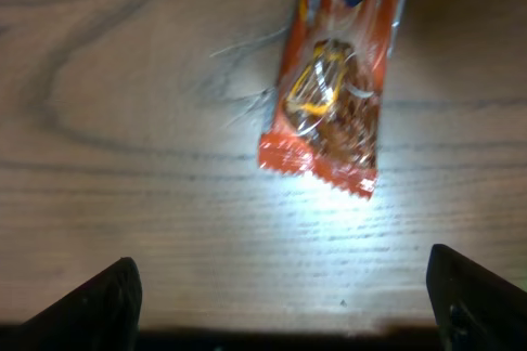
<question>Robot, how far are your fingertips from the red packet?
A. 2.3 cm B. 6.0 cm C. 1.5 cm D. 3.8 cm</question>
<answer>B</answer>
